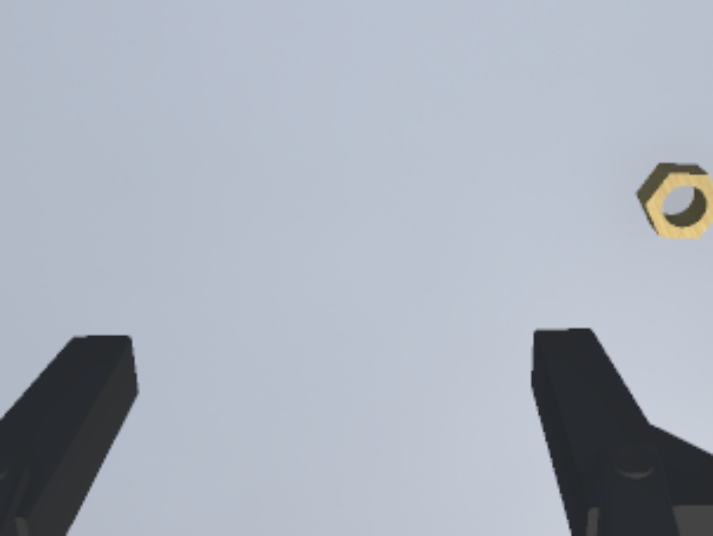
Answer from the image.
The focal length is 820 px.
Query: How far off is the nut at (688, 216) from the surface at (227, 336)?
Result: 95 mm
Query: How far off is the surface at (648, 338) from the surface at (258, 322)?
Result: 80 mm
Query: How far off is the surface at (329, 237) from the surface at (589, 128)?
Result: 55 mm
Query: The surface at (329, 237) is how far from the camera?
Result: 162 mm
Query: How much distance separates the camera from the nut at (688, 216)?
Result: 154 mm
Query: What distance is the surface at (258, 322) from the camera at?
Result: 171 mm
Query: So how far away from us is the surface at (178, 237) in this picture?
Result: 164 mm
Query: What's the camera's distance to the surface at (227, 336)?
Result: 173 mm
